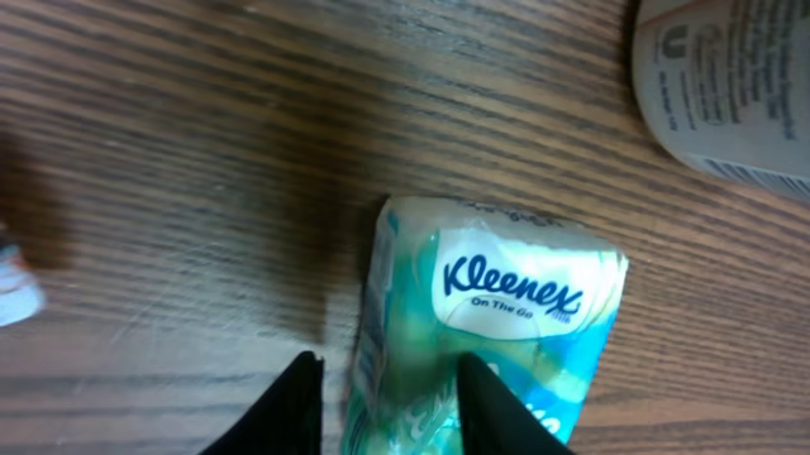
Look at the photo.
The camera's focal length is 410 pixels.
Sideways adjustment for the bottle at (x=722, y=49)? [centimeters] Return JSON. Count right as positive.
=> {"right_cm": 5.5}
